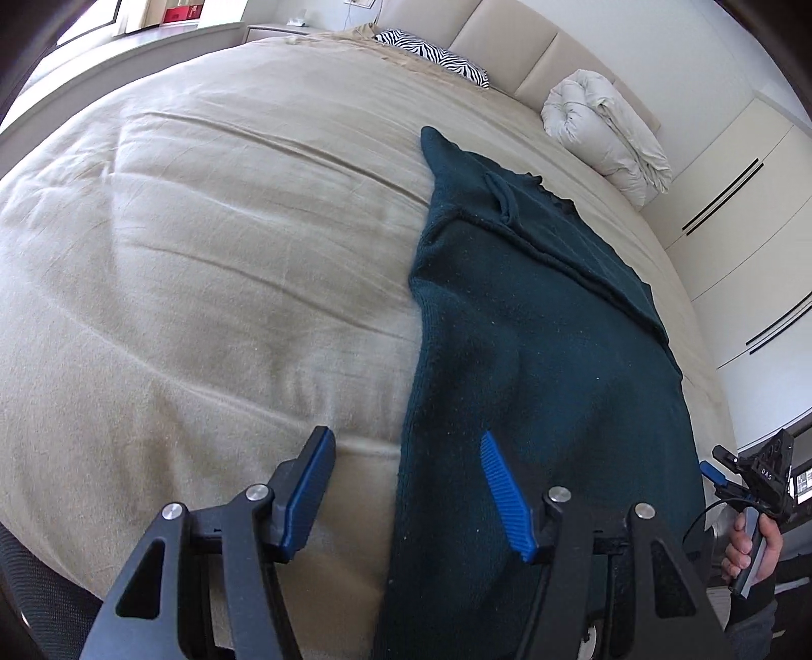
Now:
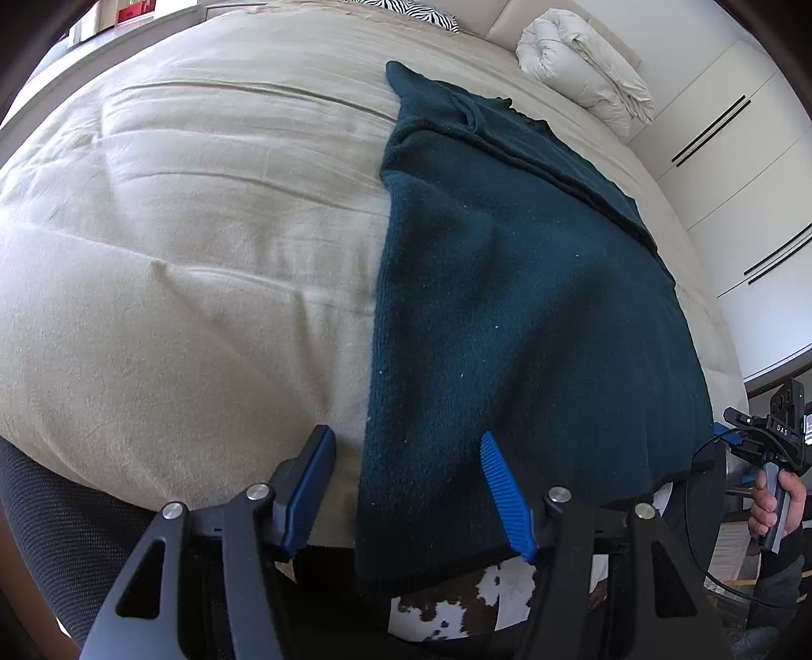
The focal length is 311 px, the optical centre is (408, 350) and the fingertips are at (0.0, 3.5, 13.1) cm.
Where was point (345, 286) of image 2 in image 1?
[365, 431]
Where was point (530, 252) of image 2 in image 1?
[552, 380]
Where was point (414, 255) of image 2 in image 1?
[441, 399]
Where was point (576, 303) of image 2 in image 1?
[591, 434]
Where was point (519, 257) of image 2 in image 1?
[542, 386]
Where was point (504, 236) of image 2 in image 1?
[528, 360]
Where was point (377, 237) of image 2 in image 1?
[403, 371]
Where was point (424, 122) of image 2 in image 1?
[457, 211]
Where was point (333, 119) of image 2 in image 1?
[363, 201]
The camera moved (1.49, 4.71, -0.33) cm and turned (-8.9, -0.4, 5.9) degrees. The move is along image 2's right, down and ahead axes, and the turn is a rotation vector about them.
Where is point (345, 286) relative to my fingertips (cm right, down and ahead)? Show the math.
Match in image 1: (365, 431)
Lens distortion: small
With the camera's turn undone = (365, 431) rotated by (8.9, 0.4, -5.9) degrees = (374, 385)
Disparity in y = 385 - 286 = 99 px
Pixels from centre = 385 - 350 = 35 px
Depth = (focal length * move down - pixels from centre * move ahead) / disparity = (311 * 4.71 - 35 * (-0.33)) / 99 = (1464.81 - (-11.55)) / 99 = 1476.36 / 99 = 14.9 cm
Right of the camera = (x - centre x) * depth / focal length = (345 - 408) * 14.9 / 311 = -3.0 cm
Down from the camera = (y - centre y) * depth / focal length = (286 - 350) * 14.9 / 311 = -3.1 cm
From the fingertips = (right, down, depth) - fingertips = (-3.0, -3.1, 14.9) - (0.0, 3.5, 13.1) = (-3.0, -6.6, 1.8) cm
Between the fingers? no
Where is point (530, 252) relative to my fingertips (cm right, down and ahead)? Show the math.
Match in image 1: (552, 380)
Lens distortion: too large to triangulate
Depth by eye ≈ 20.5 cm
Right of the camera ≈ 8.8 cm
Down from the camera ≈ -7.1 cm
From the fingertips = (right, down, depth) - fingertips = (8.8, -7.1, 20.5) - (0.0, 3.5, 13.1) = (8.8, -10.6, 7.4) cm
Between the fingers? no
